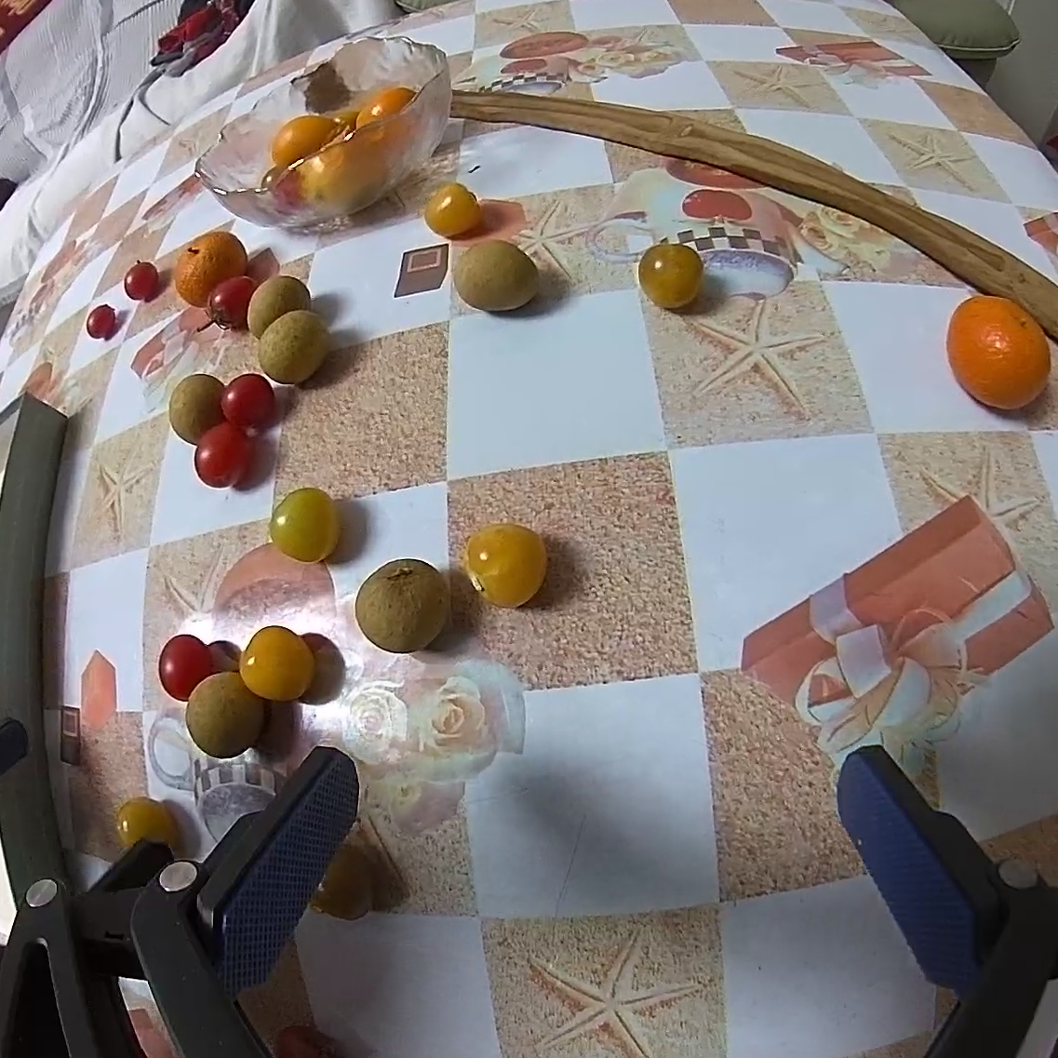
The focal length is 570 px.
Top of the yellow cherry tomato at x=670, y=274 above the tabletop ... 2 cm
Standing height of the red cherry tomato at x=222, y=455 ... 2 cm
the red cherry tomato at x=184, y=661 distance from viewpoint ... 15 cm
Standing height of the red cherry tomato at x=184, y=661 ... 2 cm
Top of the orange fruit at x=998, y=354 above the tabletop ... 3 cm
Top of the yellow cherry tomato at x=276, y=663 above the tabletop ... 2 cm
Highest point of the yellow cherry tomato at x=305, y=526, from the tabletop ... 2 cm
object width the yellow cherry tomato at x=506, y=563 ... 2 cm
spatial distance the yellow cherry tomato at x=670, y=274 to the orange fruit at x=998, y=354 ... 11 cm
